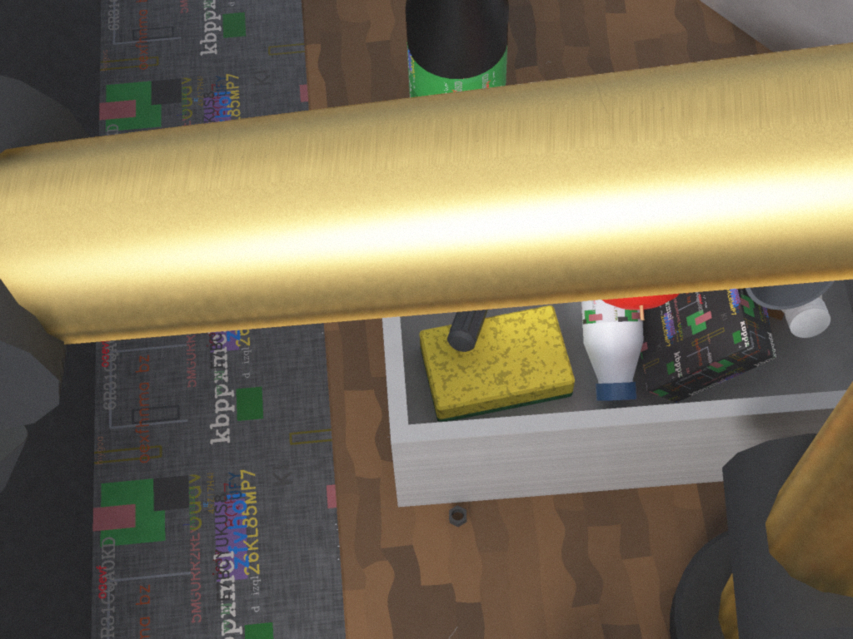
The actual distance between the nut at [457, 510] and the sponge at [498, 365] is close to 0.4 ft.
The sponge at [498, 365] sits 3.6 ft from the camera.
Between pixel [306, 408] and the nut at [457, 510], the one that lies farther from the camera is pixel [306, 408].
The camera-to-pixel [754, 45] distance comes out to 4.1 ft.
